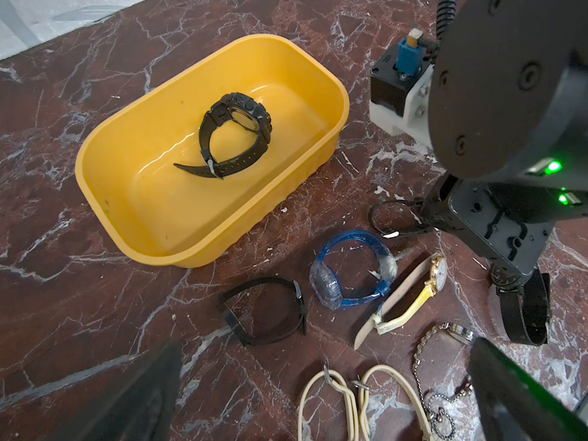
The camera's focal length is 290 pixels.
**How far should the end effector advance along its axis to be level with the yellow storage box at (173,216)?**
Around 7.7 in

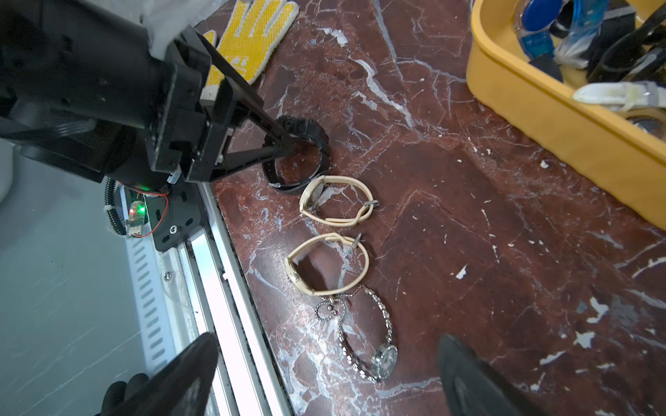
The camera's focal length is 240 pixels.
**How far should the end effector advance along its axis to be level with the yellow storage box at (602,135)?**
Around 3.7 in

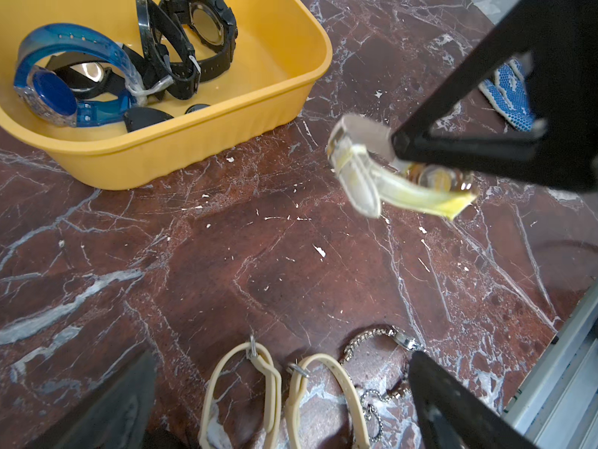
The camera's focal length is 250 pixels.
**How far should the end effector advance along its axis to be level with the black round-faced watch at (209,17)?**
Around 9.2 in

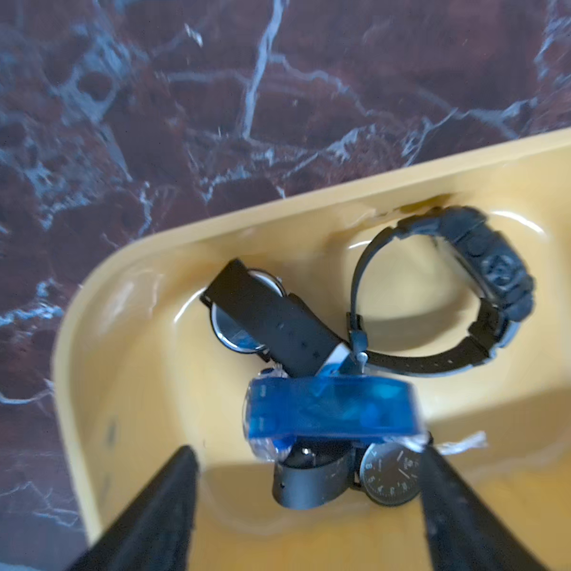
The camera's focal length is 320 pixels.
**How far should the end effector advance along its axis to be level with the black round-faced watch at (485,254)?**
Around 2.1 in

